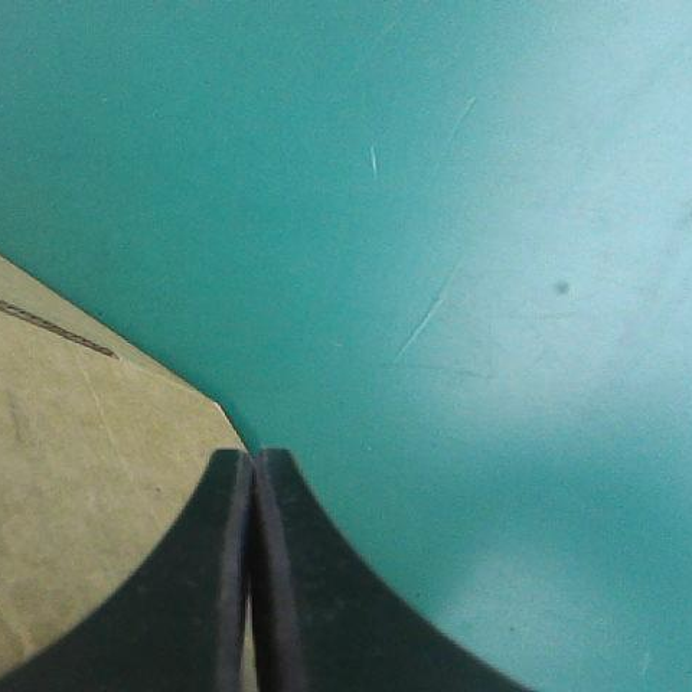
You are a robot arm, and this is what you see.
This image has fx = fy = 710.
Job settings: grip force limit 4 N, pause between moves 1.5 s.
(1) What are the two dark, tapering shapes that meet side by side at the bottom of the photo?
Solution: the gripper's fingers
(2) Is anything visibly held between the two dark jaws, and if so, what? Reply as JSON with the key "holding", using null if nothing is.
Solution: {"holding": null}
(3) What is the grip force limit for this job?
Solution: 4 N
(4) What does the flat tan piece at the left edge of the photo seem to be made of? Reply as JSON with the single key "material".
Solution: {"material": "cardboard"}
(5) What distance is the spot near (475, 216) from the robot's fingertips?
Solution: 14.2 cm
